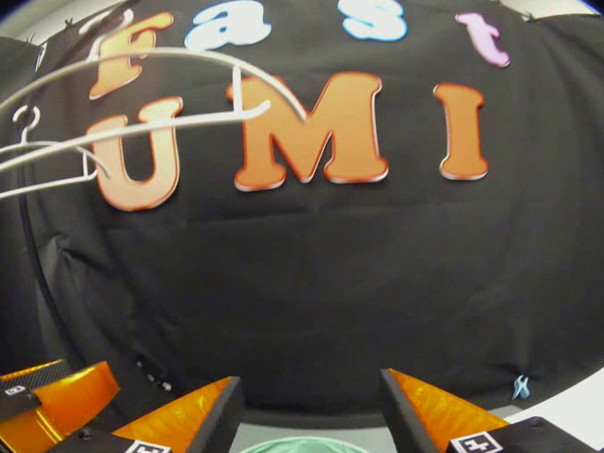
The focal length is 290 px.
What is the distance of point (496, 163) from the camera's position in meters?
0.708

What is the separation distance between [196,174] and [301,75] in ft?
1.303

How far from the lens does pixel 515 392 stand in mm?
801

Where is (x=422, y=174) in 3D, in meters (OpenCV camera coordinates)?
(0.320, -0.166, 0.709)

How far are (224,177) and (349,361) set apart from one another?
718mm

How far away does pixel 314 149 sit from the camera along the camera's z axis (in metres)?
0.689

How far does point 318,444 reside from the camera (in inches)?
17.72

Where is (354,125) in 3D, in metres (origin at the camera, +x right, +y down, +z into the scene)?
(0.132, -0.293, 0.679)

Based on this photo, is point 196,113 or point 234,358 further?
point 234,358

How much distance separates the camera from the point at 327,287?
2.494 feet

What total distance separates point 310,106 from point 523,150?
0.699 metres

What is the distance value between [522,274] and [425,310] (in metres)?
0.415

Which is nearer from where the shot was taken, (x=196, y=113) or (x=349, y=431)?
(x=196, y=113)

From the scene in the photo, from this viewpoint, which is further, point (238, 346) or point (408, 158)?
point (238, 346)

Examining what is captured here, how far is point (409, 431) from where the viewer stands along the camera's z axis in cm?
7.6

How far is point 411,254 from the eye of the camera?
746 millimetres

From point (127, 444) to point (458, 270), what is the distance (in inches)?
34.87

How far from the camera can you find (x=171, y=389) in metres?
0.883

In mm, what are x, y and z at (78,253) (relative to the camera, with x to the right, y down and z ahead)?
(-725, 73, 716)

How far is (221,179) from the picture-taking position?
2.320ft

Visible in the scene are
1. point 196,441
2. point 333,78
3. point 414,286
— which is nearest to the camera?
point 196,441

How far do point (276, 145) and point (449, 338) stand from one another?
0.857 m

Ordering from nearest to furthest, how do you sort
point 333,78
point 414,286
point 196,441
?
point 196,441, point 333,78, point 414,286
